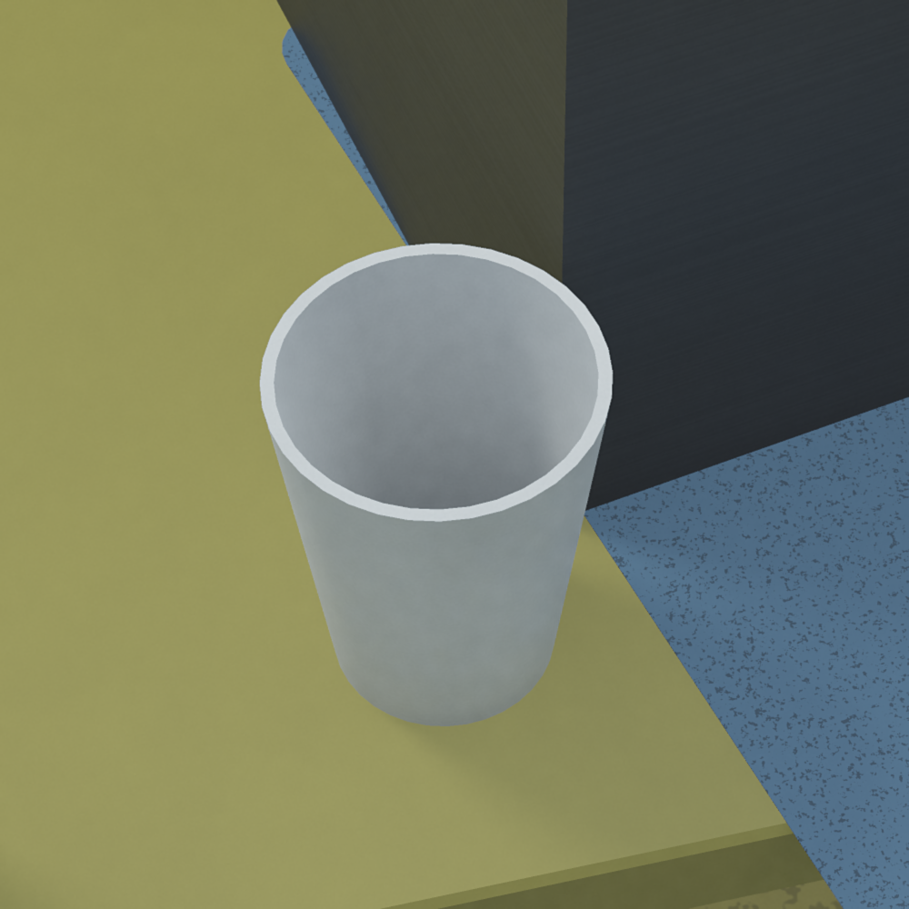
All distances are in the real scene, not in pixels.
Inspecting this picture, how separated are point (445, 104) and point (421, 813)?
168 millimetres

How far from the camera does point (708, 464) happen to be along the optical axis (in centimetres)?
80.1

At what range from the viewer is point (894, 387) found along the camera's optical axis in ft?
2.652

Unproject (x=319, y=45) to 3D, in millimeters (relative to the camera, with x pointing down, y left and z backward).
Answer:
(-111, 37, -870)

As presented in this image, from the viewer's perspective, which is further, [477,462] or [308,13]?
[308,13]

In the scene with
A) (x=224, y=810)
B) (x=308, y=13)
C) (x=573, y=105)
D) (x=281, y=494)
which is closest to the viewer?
(x=573, y=105)

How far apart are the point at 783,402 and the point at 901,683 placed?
0.078m

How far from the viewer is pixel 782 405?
0.794 meters

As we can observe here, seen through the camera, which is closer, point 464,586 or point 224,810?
point 464,586

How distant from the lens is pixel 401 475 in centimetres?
76.5

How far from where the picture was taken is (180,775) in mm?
751

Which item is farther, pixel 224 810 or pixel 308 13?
pixel 308 13

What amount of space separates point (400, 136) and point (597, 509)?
109mm

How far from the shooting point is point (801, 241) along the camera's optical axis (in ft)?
2.441

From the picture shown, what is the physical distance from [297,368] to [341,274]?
0.075 feet

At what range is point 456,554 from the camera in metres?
0.685

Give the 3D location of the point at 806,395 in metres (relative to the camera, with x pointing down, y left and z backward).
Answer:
(-0.015, -0.087, -0.795)

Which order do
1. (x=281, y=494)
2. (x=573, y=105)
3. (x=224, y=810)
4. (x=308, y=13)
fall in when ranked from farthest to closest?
(x=308, y=13), (x=281, y=494), (x=224, y=810), (x=573, y=105)

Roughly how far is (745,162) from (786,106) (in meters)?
0.017

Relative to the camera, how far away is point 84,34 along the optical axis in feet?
2.938

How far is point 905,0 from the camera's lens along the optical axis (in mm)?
692

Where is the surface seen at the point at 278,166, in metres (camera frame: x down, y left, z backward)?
(-0.078, 0.047, -0.865)

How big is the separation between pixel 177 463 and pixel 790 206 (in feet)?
0.571
